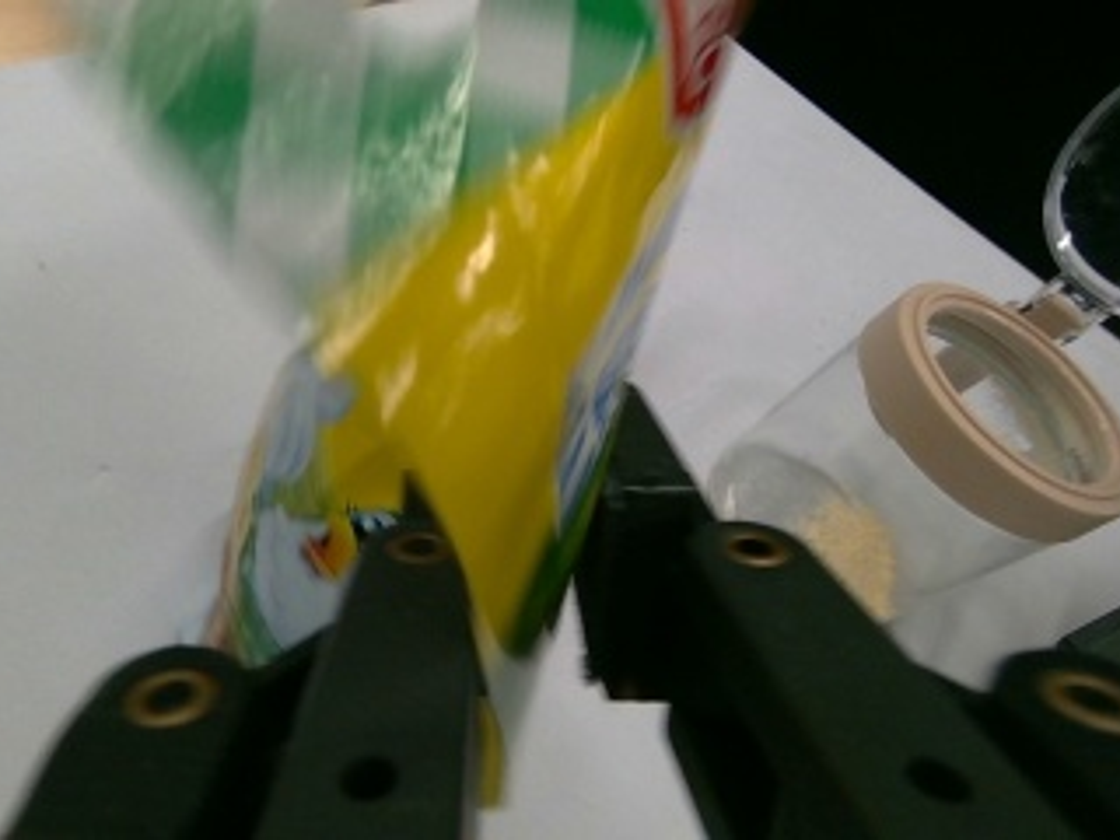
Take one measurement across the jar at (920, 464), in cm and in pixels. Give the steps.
True span ~ 7.3 cm
Edge pixels: (827, 360), (1006, 561)
Span in pixels = sqrt((1006 - 827)**2 + (561 - 360)**2) = 269 px
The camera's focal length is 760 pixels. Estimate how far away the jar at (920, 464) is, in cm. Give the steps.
Depth = focal length * true span / span in pixels = 760 * 7.3 / 269 = 20.6 cm
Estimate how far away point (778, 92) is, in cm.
50.3
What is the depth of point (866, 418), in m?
0.21
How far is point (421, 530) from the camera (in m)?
0.08
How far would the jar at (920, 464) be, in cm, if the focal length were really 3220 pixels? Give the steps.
Depth = focal length * true span / span in pixels = 3220 * 7.3 / 269 = 87.4 cm
